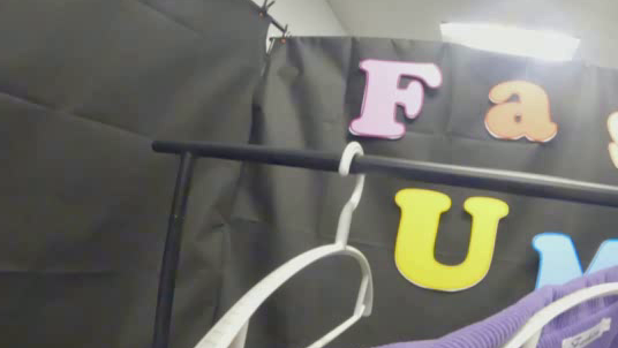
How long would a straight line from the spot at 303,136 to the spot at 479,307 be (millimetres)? approximately 874 millimetres
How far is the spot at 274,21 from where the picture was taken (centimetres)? approximately 163.6 centimetres
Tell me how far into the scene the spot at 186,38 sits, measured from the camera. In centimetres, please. approximately 112.3 centimetres
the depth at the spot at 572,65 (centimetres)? approximately 115.9 centimetres
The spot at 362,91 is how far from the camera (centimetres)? approximately 134.2 centimetres
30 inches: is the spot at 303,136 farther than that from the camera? yep
